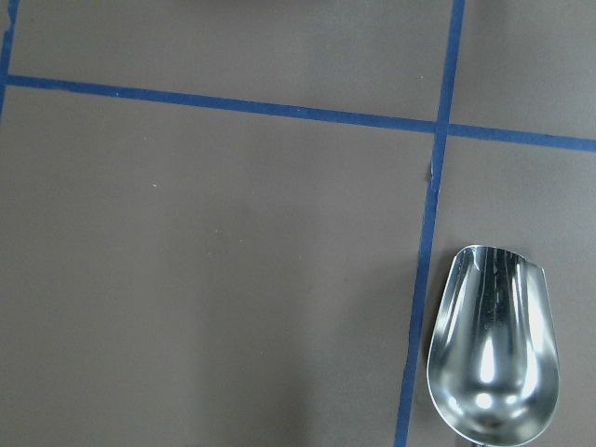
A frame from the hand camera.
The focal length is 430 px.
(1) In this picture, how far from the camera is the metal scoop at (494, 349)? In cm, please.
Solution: roughly 33.5 centimeters
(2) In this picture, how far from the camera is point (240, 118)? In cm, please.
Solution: roughly 37.7 centimeters
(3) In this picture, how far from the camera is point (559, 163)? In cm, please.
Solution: roughly 35.5 centimeters
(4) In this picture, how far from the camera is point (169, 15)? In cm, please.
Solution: roughly 38.4 centimeters
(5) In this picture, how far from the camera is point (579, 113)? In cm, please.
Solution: roughly 35.5 centimeters
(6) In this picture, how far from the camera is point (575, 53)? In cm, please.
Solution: roughly 35.7 centimeters
